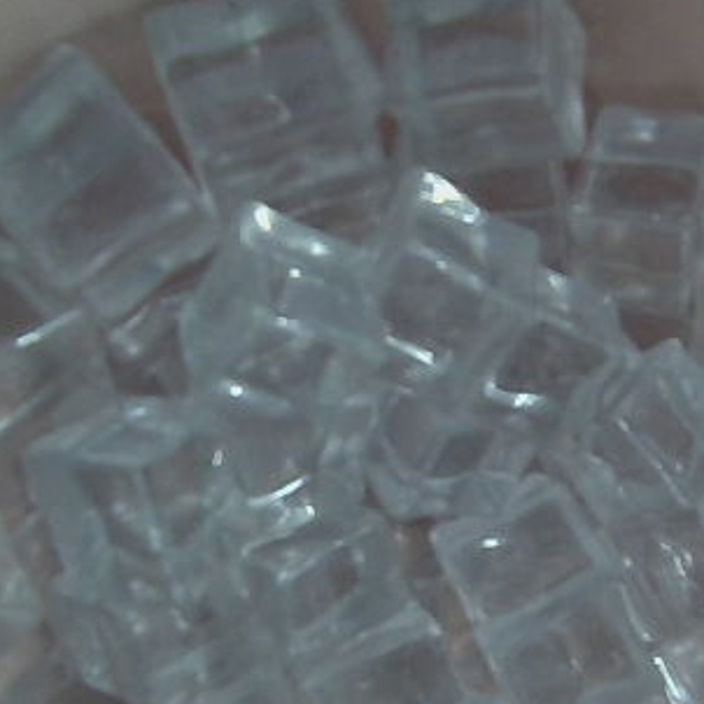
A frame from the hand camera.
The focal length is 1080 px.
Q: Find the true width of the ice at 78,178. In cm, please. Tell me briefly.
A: Roughly 2.9 centimeters.
